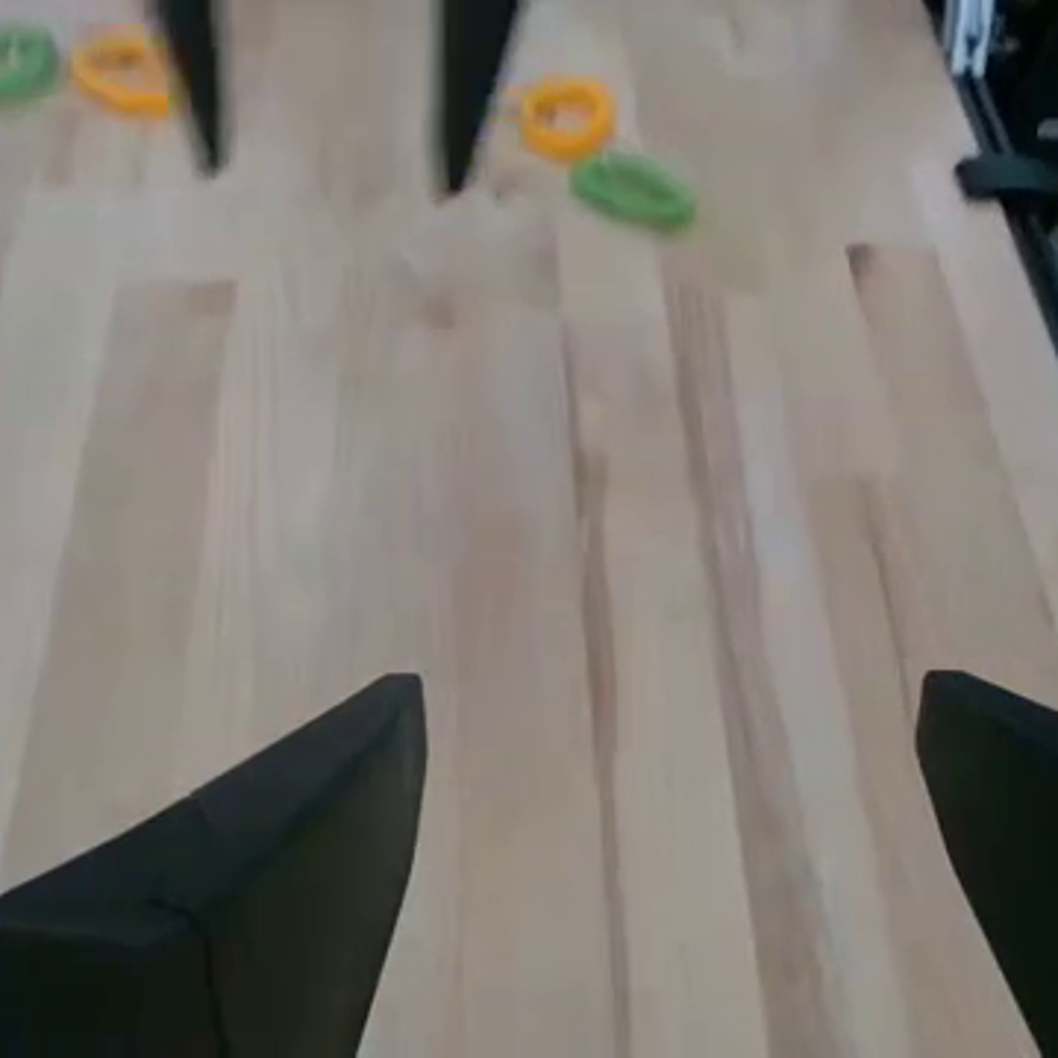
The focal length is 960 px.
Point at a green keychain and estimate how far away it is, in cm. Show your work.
Location: (630, 189)
Edges: (583, 165), (693, 220)
Size in pixels = √((693 - 583)² + (220 - 165)²) = 123 px
Actual size ≈ 6.0 cm
Distance = focal length × actual size / size in pixels = 960 × 6.0 / 123 = 46.8 cm
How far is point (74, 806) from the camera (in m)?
0.30
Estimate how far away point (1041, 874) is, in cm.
8.2
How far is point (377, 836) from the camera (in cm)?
8.8
